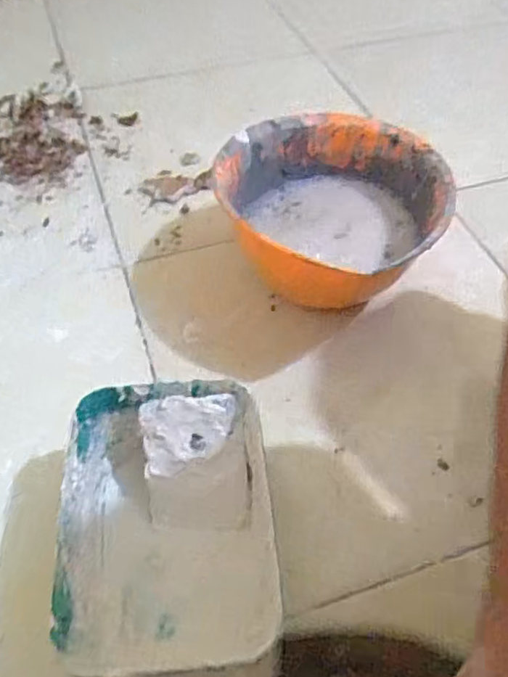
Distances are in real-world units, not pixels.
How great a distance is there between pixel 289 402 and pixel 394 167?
28.0cm

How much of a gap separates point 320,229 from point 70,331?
11.08 inches

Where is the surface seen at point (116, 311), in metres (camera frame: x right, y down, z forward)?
(-0.146, -0.029, 0.604)

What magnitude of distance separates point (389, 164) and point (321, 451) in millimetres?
320

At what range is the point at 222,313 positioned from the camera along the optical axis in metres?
0.601

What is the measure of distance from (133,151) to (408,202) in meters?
0.401

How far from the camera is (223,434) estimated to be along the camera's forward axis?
44.3cm

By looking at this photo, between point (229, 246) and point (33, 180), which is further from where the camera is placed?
point (33, 180)

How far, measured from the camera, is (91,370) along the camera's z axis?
21.77 inches

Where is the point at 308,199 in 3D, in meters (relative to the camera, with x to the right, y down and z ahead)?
(0.060, -0.153, 0.627)

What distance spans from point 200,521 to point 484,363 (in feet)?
1.027

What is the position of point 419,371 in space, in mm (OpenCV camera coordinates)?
(162, 32, 557)

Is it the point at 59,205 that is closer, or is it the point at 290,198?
the point at 290,198

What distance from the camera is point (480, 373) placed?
546 mm

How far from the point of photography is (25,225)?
0.690 metres

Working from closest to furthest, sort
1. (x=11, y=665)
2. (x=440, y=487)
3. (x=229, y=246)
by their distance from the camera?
(x=11, y=665), (x=440, y=487), (x=229, y=246)

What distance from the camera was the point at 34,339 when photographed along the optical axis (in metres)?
0.579

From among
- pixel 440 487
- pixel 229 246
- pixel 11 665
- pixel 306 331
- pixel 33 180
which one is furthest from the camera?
pixel 33 180

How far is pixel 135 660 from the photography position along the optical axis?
38.8cm

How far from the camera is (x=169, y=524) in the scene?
0.439 metres

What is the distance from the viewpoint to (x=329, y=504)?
18.42 inches

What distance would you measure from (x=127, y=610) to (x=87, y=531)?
64mm
